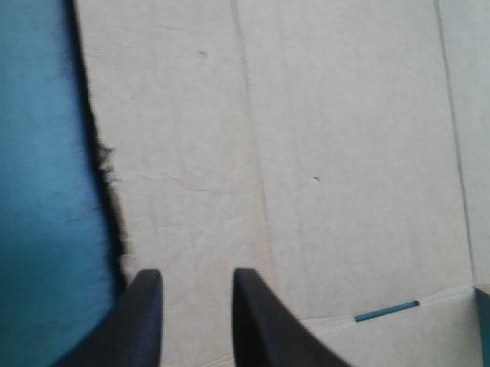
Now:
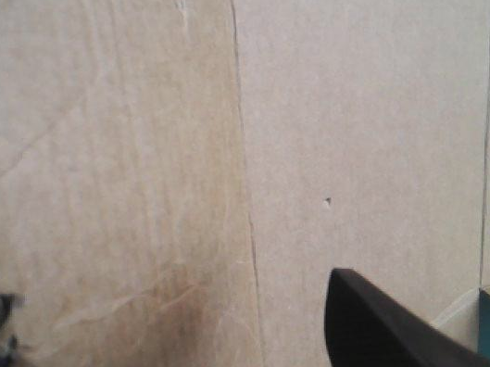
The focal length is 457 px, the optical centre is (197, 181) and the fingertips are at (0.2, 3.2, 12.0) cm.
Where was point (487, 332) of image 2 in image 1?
[488, 326]
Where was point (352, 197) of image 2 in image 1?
[335, 181]
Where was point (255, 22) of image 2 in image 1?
[259, 68]
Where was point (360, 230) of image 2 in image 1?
[344, 204]
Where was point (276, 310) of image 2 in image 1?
[281, 240]
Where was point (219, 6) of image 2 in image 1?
[233, 59]
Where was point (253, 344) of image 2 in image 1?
[265, 255]
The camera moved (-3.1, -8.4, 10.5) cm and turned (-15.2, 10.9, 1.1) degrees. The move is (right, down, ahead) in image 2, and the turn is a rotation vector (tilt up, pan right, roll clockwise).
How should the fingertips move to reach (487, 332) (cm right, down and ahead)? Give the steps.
In image 1: (488, 326)
Lens distortion: small
With the camera's turn undone = (488, 326) rotated by (15.2, -10.9, -1.1) degrees = (370, 189)
Parallax in y = 189 − 332 = -143 px
Pixels from centre = 189 − 181 = 8 px
Depth = (focal length × move down − pixels from centre × move ahead) ÷ parallax = (457 × (-8.4) − 8 × 10.5) ÷ (-143) = (-3838.8 − 84) ÷ (-143) = -3922.8 ÷ (-143) = 27.4 cm
Right of the camera ≈ 17.2 cm
Down from the camera ≈ 8.9 cm
Offset = (right, down, depth) − fingertips = (17.2, 8.9, 27.4) − (0.2, 3.2, 12.0) = (17.0, 5.7, 15.4) cm
Between the fingers? no
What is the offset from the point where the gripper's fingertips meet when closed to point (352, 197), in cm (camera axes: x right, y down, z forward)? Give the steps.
In image 1: (335, 181)
Lens distortion: small
With the camera's turn undone = (335, 181) rotated by (15.2, -10.9, -1.1) degrees = (246, 57)
Parallax in y = 57 − 197 = -140 px
Pixels from centre = 57 − 181 = -124 px
Depth = (focal length × move down − pixels from centre × move ahead) ÷ parallax = (457 × (-8.4) − (-124) × 10.5) ÷ (-140) = (-3838.8 − (-1302)) ÷ (-140) = -2536.8 ÷ (-140) = 18.1 cm
Right of the camera = (x − centre x) × depth ÷ focal length = (352 − 197) × 18.1 ÷ 457 = 6.1 cm
Down from the camera = (y − centre y) × depth ÷ focal length = (197 − 181) × 18.1 ÷ 457 = 0.6 cm
Offset = (right, down, depth) − fingertips = (6.1, 0.6, 18.1) − (0.2, 3.2, 12.0) = (5.9, -2.6, 6.1) cm
Between the fingers? no
